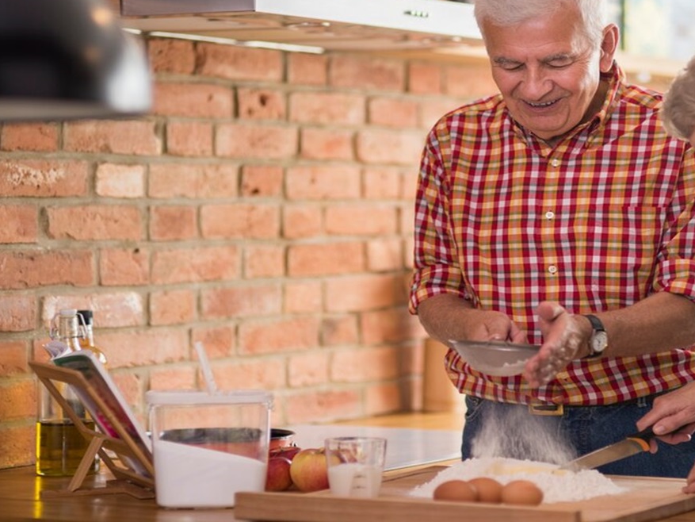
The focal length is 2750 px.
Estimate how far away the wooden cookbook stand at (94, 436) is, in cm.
395.0
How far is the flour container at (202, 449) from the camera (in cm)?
377.4
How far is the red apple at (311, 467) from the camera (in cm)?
383.0
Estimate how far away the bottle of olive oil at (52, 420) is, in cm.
430.0
